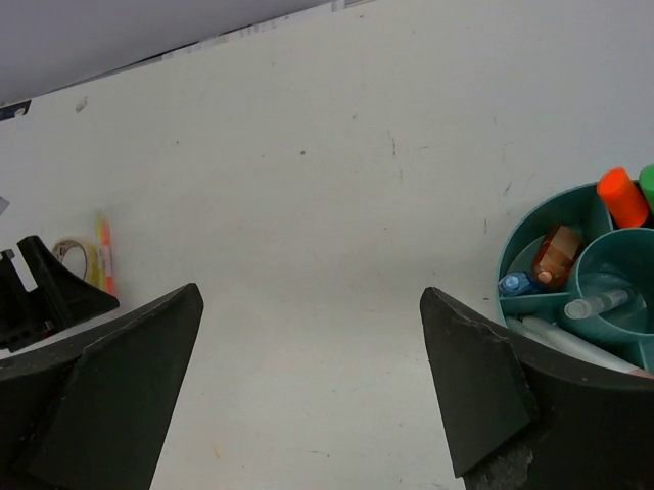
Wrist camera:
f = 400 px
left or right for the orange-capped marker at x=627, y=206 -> right
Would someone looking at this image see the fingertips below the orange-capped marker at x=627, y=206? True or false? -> true
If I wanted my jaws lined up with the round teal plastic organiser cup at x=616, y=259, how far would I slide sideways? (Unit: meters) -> 0.201 meters to the right
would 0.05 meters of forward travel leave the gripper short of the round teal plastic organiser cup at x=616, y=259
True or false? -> true
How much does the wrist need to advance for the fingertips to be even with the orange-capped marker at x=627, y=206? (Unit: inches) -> 3.8 inches
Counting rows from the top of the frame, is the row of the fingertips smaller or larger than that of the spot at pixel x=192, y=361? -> smaller
